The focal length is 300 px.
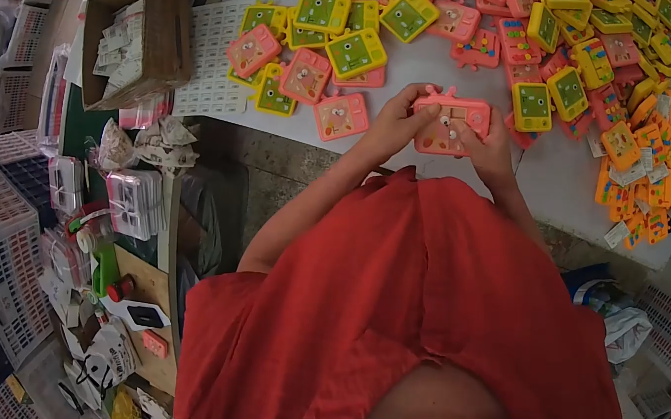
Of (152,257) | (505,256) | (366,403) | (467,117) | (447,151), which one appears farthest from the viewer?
(152,257)

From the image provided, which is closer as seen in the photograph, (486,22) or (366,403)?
(366,403)

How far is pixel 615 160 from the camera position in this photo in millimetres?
471

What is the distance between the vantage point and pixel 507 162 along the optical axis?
359 mm

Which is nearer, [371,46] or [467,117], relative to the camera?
[467,117]

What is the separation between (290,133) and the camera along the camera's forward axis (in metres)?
0.646

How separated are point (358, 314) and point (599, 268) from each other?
171.9cm

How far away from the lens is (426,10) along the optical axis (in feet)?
1.552

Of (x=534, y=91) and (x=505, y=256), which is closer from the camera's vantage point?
(x=505, y=256)

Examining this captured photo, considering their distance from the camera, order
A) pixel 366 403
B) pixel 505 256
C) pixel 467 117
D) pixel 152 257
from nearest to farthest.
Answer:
pixel 366 403 → pixel 505 256 → pixel 467 117 → pixel 152 257

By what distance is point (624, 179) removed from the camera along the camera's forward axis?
1.538ft

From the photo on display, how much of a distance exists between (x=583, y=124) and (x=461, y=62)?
32.6 cm

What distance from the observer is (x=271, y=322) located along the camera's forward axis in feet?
0.699

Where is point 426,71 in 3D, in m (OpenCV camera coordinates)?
(0.182, -0.288, 0.562)

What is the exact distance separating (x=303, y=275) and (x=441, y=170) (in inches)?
17.91

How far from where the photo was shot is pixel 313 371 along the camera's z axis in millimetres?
175

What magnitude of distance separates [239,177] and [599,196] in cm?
144.1

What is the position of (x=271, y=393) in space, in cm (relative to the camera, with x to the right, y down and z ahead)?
(-4.5, 11.8, 16.8)

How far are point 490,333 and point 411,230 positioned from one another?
113mm

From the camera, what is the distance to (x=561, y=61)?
46.1 centimetres

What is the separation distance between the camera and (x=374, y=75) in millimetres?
559

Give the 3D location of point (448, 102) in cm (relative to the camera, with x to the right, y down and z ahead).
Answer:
(14.5, -14.2, 36.0)

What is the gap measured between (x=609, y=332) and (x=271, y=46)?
160.4 centimetres
